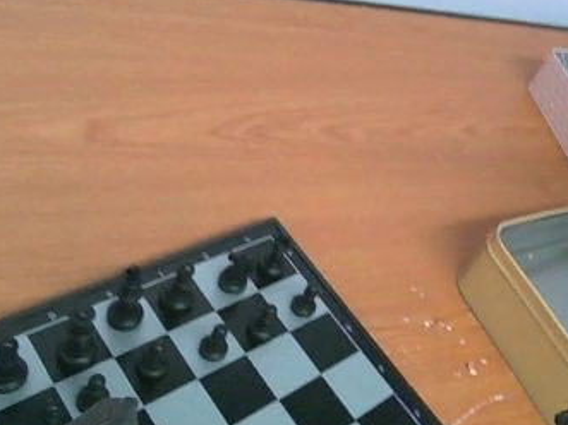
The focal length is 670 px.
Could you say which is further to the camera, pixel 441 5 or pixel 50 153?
pixel 441 5

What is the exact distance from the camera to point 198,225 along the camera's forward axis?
1.476 feet

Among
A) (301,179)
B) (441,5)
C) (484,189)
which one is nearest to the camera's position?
(301,179)

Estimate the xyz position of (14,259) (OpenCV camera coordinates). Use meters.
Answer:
(-0.152, 0.027, 0.396)

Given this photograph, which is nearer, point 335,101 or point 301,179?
point 301,179

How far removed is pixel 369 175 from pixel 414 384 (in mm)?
181

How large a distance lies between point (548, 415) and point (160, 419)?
0.807 feet

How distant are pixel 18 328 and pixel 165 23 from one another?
1.067ft

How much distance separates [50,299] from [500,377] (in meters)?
0.285

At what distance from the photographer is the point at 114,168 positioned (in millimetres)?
463

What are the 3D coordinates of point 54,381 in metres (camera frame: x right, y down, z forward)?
(-0.111, 0.082, 0.339)

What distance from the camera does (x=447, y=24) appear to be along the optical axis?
74.4cm

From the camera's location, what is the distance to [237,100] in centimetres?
54.7

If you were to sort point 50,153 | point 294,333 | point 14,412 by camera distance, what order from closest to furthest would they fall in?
point 14,412 < point 294,333 < point 50,153

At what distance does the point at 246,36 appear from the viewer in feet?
2.001

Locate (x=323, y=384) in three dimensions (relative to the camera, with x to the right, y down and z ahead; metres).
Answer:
(0.023, 0.097, 0.379)

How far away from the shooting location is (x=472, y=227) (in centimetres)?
52.8

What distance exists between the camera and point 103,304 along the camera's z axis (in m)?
0.376

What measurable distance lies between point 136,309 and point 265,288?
81 mm

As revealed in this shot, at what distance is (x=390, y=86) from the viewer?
62.7 cm

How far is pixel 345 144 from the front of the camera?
1.808 feet

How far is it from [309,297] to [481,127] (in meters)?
0.311
